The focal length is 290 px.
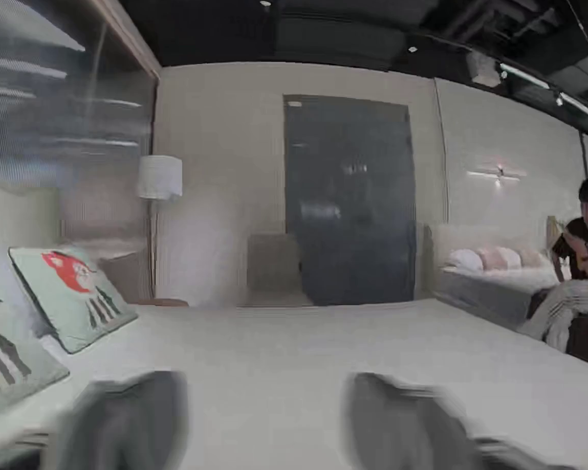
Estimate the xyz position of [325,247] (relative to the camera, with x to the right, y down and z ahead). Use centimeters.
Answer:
(31.9, 12.3, 295.2)

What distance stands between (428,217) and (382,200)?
24.04 inches

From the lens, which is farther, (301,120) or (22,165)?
(301,120)

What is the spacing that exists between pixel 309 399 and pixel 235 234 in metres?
2.38

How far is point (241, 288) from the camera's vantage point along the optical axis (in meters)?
2.81

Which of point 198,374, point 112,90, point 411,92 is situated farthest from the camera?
point 411,92

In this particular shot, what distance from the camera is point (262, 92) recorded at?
2.87m

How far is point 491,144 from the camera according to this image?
10.471 ft

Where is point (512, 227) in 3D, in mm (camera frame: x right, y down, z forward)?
(2940, -138, 3224)

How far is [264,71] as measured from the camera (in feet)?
9.40

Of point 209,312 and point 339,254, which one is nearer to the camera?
point 209,312

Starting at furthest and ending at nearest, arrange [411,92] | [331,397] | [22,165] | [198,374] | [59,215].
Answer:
1. [411,92]
2. [59,215]
3. [22,165]
4. [198,374]
5. [331,397]

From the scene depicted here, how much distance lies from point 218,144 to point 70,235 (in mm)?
1785

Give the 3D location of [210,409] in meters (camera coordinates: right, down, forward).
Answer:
(-0.158, 0.341, 0.482)

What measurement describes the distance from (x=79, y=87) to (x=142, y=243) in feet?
5.01

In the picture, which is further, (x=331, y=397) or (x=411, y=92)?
(x=411, y=92)

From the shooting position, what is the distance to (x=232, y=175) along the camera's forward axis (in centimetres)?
281.9

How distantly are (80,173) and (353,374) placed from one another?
186.2 centimetres

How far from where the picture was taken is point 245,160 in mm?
2840

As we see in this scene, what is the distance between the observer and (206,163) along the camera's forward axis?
2.78 metres

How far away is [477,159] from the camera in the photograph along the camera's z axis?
315.6cm

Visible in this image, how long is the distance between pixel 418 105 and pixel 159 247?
332.7 cm

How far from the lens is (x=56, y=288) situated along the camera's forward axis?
2.305 ft
